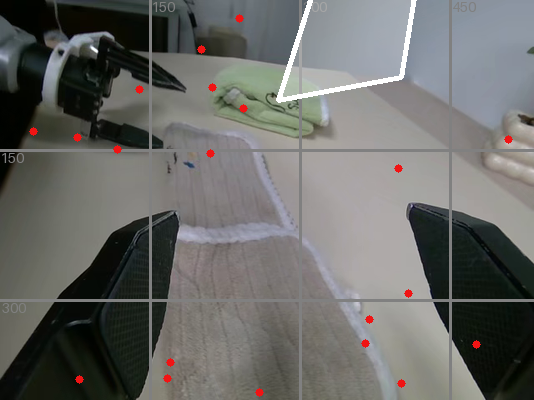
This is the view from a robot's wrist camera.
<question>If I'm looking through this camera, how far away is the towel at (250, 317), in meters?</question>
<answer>0.221 m</answer>
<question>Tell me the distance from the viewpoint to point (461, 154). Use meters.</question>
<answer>0.536 m</answer>
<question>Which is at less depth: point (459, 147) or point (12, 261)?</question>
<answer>Point (12, 261)</answer>
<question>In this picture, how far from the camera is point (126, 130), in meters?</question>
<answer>0.357 m</answer>
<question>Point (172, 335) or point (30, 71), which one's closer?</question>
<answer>Point (172, 335)</answer>
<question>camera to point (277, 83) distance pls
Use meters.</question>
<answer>0.494 m</answer>
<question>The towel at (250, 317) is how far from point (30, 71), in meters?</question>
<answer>0.289 m</answer>
